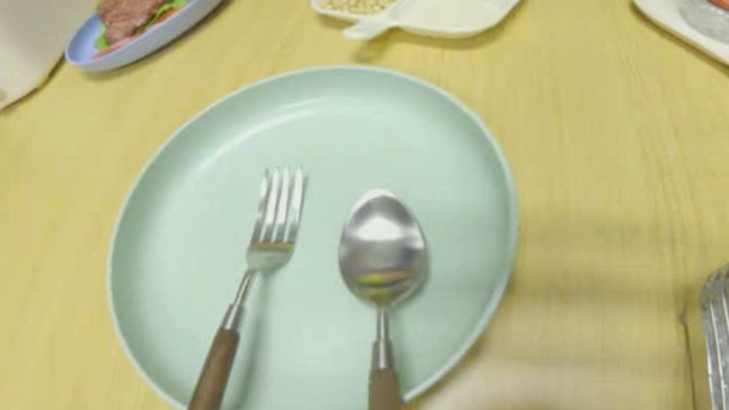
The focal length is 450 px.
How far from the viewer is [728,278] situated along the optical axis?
0.120 meters

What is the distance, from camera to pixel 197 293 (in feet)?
0.698

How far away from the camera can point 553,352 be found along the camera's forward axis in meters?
0.165

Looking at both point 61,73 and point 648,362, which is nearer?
point 648,362

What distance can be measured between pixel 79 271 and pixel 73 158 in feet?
0.417

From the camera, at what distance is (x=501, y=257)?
0.173 meters

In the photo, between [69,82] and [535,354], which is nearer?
[535,354]

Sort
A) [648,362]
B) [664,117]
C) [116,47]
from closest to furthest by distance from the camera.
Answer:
[648,362], [664,117], [116,47]

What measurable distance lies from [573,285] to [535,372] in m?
0.047

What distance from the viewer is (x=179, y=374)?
0.591ft

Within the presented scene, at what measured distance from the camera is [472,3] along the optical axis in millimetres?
300

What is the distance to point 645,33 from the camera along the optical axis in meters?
0.269

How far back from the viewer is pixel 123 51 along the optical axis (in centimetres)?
34.8

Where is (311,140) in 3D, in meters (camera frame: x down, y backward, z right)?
(-0.042, -0.252, -0.030)

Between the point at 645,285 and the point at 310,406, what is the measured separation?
15.6 cm

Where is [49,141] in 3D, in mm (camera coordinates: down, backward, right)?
(-75, -342, -293)

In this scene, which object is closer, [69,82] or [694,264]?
[694,264]

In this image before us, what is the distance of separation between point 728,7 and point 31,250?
0.556 m

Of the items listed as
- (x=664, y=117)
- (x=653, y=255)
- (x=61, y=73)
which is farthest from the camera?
(x=61, y=73)

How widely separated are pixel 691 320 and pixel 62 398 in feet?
1.100

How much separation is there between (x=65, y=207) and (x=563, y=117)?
0.341 meters

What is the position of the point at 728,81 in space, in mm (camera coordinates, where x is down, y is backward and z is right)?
(-109, -229, 249)

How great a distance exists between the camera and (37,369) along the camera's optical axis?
0.212 m
